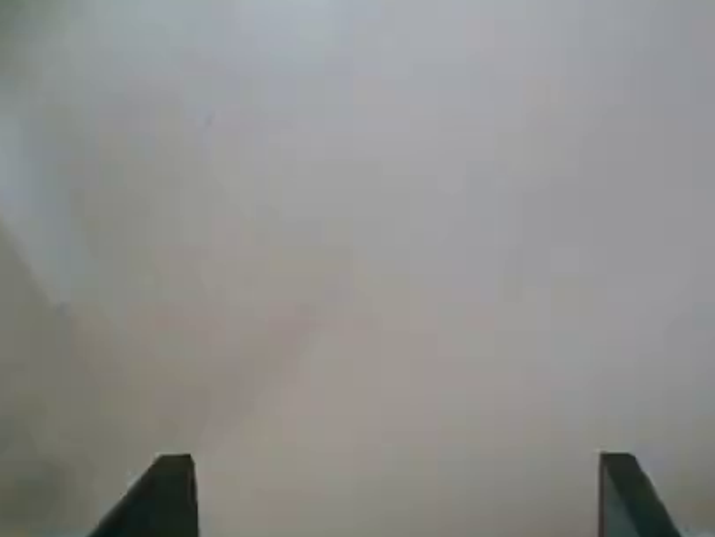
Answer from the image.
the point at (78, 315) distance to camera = 56.5 centimeters
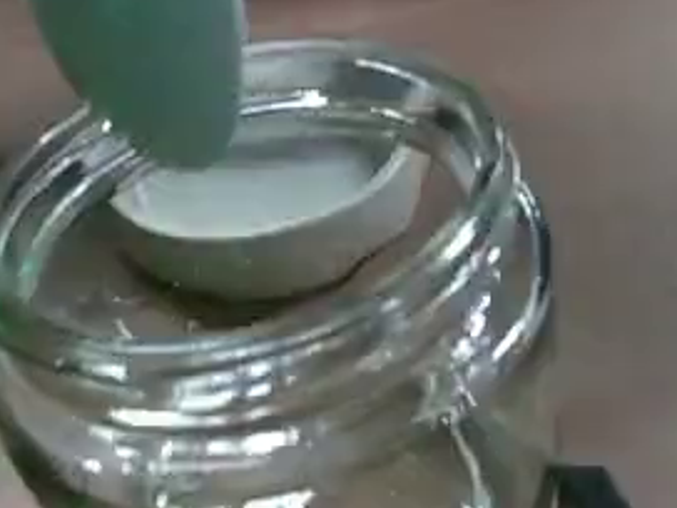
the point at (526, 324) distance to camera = 13.1 centimeters
